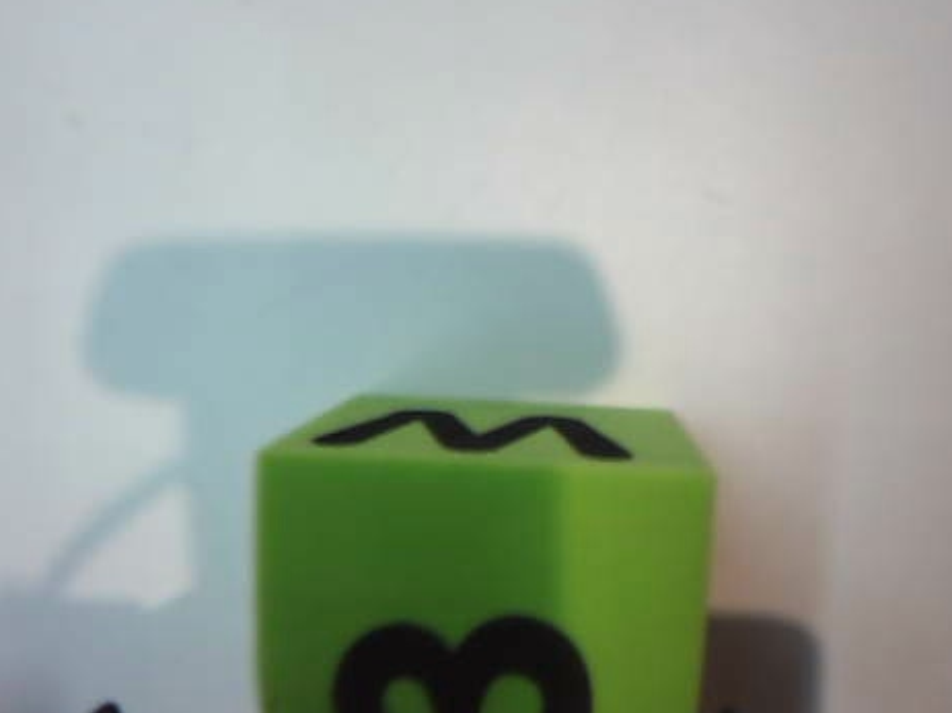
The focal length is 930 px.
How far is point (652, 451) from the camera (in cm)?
12.3
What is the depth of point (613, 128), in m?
0.14
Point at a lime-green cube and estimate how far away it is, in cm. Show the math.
Position in the image: (484, 568)
Opposite edges: (260, 628), (704, 628)
Size in pixels = 704 - 260 = 444 px
Physical size: about 5.0 cm
Depth = focal length * physical size / size in pixels = 930 * 5.0 / 444 = 10.5 cm
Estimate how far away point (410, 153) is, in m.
0.15
